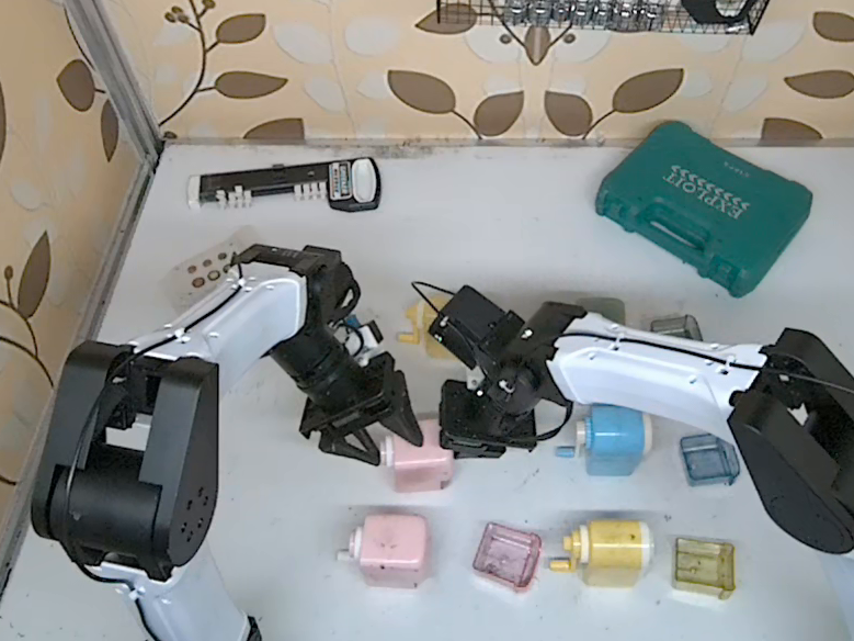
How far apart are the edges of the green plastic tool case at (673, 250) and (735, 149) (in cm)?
18.0
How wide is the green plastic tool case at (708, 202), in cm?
25.0
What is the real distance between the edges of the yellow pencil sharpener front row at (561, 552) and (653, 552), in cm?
8.8
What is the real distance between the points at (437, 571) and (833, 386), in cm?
47.8
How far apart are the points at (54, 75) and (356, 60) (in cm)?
38.8
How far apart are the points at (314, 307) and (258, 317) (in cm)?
9.8
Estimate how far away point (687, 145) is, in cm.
118.1
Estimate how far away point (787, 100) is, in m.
1.205
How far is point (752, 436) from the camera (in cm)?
50.9
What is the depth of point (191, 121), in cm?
123.3
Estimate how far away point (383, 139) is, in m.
1.256
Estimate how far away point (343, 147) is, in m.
1.242
